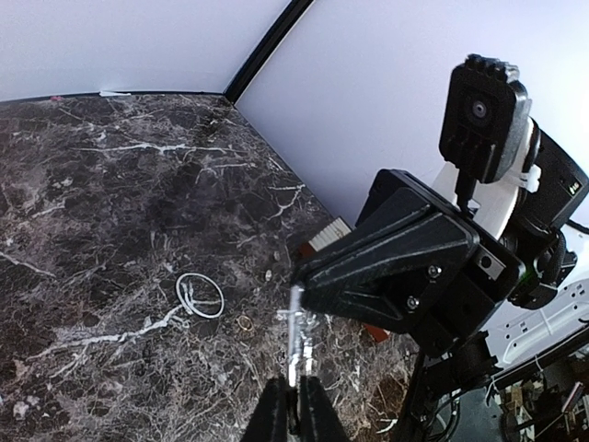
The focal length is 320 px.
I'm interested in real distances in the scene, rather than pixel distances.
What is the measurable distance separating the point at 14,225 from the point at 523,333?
0.654 m

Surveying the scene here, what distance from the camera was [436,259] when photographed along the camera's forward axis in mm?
129

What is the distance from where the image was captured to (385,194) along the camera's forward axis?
17.4 cm

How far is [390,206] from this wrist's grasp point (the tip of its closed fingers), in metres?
0.095

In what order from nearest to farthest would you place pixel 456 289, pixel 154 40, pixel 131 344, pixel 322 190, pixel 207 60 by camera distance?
pixel 456 289 < pixel 131 344 < pixel 154 40 < pixel 207 60 < pixel 322 190

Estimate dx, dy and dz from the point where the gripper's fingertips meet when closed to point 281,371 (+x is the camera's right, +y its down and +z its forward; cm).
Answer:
(-0.9, 12.2, 25.3)

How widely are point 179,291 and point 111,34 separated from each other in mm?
408

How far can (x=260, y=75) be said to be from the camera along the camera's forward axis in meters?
0.730

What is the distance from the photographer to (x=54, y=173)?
0.307m

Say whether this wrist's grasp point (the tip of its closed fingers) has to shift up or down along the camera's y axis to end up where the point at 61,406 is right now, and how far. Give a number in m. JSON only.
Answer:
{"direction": "down", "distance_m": 0.097}

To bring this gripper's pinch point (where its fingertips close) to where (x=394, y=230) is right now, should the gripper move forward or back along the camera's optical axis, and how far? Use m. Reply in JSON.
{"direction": "forward", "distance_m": 0.043}

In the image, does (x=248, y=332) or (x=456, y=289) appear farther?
(x=248, y=332)

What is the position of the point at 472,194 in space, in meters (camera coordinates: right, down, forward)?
(0.096, -0.014, 0.144)

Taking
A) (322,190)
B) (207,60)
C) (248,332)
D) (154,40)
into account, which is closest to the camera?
(248,332)

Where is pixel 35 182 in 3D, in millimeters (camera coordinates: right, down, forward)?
(-290, -45, 282)

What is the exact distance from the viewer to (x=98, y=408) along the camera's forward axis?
20.3cm

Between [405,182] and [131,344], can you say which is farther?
[131,344]

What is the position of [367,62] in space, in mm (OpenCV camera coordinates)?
(172, -340, 600)

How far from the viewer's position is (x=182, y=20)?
0.467 metres

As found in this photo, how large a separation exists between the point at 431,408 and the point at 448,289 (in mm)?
435

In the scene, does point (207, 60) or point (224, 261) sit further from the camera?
point (207, 60)

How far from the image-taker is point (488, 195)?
0.472 ft

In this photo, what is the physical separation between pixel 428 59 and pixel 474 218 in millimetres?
538

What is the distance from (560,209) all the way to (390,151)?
19.50 inches

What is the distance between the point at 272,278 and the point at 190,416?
225mm

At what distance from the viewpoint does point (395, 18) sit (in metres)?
0.541

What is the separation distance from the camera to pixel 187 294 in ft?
1.104
